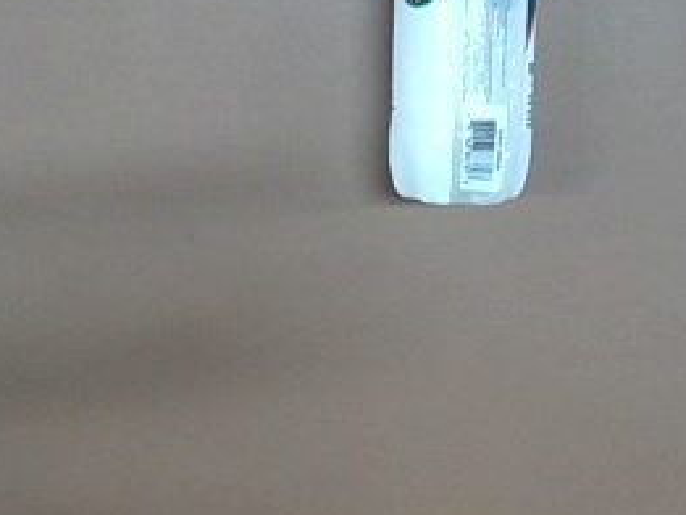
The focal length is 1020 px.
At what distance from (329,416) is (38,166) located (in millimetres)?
229

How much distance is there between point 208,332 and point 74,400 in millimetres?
94

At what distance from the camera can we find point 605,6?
57.2 centimetres

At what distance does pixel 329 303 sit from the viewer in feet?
1.997

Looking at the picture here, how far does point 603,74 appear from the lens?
58.0 centimetres

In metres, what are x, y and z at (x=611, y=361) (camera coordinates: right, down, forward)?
(0.162, 0.063, 0.619)

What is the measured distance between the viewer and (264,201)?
1.948 ft

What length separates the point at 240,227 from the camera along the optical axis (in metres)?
0.597

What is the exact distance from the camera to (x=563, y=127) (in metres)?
0.587

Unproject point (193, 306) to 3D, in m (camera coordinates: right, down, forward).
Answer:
(-0.090, 0.029, 0.608)

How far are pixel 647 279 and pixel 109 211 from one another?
32.1cm

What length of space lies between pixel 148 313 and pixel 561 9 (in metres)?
0.298

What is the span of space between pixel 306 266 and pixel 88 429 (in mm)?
170

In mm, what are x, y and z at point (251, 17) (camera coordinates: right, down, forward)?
(-52, -135, 569)

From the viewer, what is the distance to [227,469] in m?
0.632

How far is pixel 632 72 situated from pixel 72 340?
0.364 m

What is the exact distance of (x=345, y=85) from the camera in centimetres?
58.0

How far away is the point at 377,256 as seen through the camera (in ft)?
1.976
